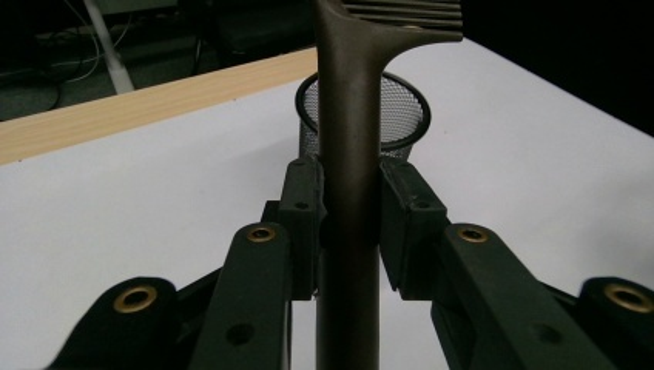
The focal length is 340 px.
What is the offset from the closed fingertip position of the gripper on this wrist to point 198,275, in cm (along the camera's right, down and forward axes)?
(-10.1, 6.2, 12.4)

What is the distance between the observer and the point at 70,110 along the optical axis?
0.37 metres

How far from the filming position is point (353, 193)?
0.09 meters

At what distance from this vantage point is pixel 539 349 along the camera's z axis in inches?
1.80

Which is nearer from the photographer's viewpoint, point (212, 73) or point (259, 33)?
point (212, 73)

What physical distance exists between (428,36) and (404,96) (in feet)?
0.50

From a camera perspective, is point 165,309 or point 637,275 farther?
point 637,275

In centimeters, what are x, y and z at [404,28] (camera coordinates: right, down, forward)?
(2.1, -4.3, 9.1)

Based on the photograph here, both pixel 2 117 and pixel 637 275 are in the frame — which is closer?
pixel 637 275

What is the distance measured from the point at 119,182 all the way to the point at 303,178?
0.26 metres

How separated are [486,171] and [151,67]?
1658 mm

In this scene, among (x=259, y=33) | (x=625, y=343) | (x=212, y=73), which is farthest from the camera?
(x=259, y=33)

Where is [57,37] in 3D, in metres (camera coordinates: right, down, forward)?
(-1.300, -0.713, 1.604)

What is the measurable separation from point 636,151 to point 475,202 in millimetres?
233

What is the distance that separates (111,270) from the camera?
0.23m

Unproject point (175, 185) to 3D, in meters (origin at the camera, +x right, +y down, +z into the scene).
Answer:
(-0.131, 0.000, 0.287)

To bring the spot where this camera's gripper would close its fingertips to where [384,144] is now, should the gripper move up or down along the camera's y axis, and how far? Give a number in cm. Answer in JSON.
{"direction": "up", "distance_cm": 2.6}

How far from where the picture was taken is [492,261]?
0.06 m

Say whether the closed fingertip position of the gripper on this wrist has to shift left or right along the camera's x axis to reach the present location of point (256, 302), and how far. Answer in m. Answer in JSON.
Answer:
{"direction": "left", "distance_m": 0.021}

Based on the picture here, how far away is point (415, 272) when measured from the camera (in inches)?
3.10

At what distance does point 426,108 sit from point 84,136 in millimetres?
342

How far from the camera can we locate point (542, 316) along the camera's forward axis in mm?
51

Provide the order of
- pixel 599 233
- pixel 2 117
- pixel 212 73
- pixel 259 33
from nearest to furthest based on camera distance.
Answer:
pixel 599 233
pixel 212 73
pixel 259 33
pixel 2 117

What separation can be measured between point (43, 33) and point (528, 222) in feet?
6.76

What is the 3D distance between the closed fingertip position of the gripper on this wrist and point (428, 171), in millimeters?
231

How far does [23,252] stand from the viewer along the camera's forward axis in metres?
0.23

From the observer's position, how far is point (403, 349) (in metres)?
0.21
